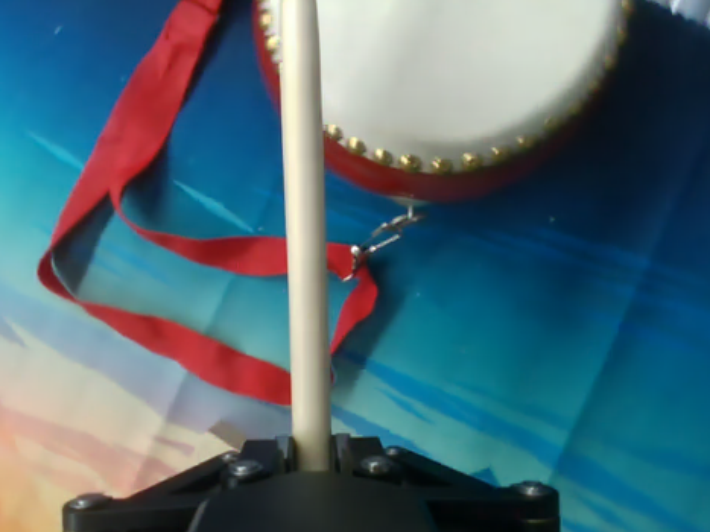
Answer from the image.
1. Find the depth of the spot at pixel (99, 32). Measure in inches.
The spot at pixel (99, 32) sits about 16.2 in away.
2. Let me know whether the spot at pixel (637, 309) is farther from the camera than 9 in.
Yes
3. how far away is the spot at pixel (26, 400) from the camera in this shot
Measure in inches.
Around 16.3 in.
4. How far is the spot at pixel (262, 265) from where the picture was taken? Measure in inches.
16.0 in or so.
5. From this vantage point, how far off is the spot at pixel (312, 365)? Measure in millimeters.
Somewhere near 156 mm.
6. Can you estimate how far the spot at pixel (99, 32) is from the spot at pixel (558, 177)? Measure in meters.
It comes to 0.289 m.
